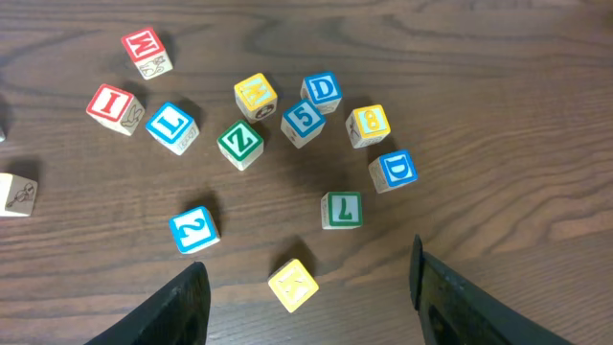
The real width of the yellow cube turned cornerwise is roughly 3 cm.
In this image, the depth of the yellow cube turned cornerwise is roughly 25 cm.
